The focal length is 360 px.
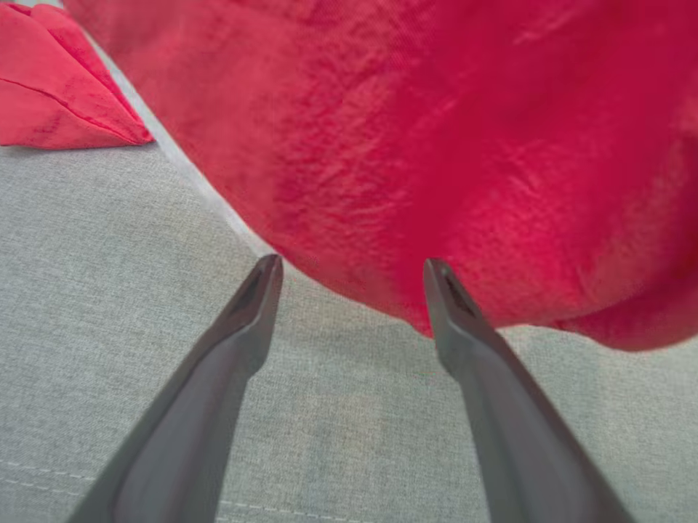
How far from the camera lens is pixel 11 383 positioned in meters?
0.14

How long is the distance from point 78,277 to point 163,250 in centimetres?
4.0

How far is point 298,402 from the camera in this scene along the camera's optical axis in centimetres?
16.5

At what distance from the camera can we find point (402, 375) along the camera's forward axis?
184 millimetres

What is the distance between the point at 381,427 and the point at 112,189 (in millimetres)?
195

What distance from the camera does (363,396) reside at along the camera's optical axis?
174 mm

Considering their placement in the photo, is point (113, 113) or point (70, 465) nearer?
point (70, 465)

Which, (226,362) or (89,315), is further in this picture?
(89,315)

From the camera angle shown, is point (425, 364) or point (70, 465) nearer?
point (70, 465)

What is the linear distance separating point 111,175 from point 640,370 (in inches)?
13.78

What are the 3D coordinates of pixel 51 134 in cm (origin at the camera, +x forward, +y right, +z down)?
(19.3, -17.4, -7.5)

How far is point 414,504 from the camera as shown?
0.16 meters

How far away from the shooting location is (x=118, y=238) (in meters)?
0.18

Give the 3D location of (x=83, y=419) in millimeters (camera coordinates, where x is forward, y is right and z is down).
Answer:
(141, -110, 66)

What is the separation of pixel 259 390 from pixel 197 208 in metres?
0.11

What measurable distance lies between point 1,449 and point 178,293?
0.296 ft

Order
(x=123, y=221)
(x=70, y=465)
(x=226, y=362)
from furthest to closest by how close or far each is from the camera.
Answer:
(x=123, y=221) > (x=70, y=465) > (x=226, y=362)

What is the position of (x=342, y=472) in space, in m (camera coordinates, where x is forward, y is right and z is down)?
(0.156, -0.003, 0.093)

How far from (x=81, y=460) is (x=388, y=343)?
14.4 centimetres

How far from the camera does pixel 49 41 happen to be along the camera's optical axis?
19.4 cm

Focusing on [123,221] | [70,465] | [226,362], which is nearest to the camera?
[226,362]

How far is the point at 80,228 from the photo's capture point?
17.7 centimetres

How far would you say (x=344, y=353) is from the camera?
18.2 centimetres
